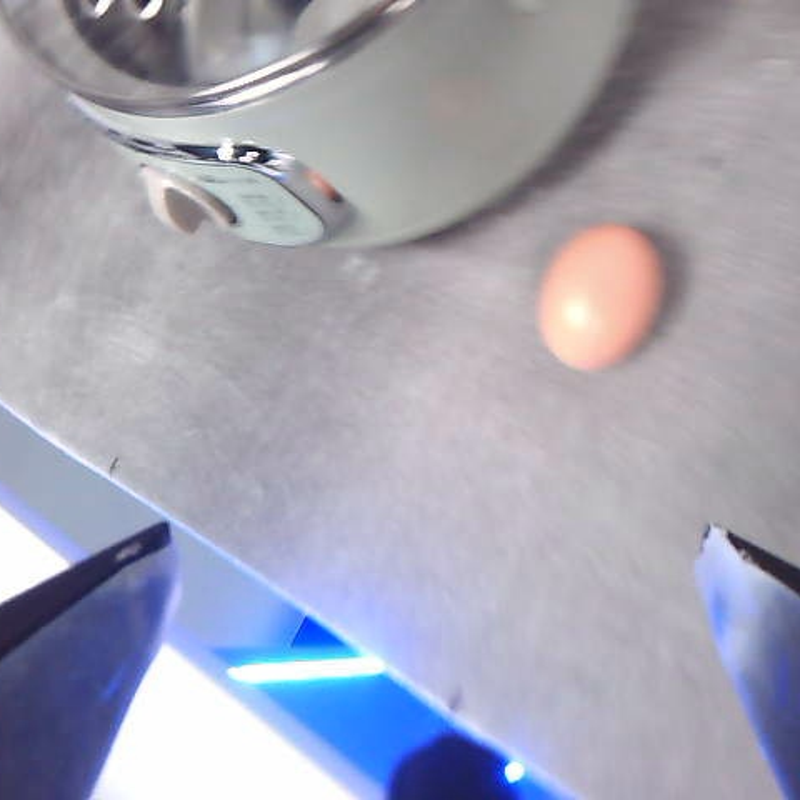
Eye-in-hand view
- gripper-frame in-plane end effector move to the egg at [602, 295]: 6.2 centimetres to the right, then 0.4 centimetres up
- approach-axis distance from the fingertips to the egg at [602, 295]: 16.8 centimetres
